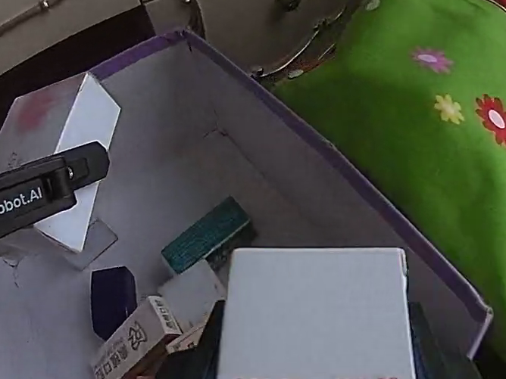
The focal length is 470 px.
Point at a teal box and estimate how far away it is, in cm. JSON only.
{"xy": [210, 236], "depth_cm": 31.8}
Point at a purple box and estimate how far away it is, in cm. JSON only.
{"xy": [313, 153], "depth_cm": 26.1}
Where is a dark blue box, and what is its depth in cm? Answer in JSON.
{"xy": [112, 300], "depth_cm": 29.7}
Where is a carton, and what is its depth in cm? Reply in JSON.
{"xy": [63, 122], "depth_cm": 18.9}
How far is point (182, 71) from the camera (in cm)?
35.3
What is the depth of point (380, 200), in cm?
22.1
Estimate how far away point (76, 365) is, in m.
0.292
